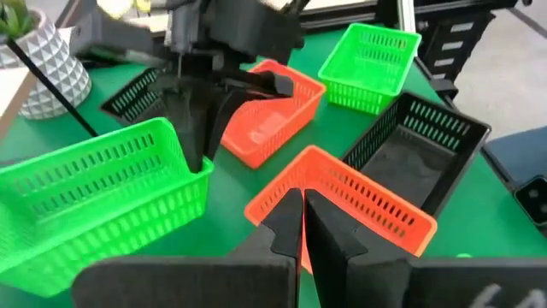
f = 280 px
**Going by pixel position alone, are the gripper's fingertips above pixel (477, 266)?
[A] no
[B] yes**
B

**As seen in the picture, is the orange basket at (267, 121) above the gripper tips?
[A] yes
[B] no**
A

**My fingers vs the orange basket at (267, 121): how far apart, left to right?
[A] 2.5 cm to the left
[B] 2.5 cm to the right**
A

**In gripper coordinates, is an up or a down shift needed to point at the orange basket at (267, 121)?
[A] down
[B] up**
A

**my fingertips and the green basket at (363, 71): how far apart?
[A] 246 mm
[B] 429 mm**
B

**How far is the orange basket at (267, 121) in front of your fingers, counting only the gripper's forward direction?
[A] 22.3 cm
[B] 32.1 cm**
B

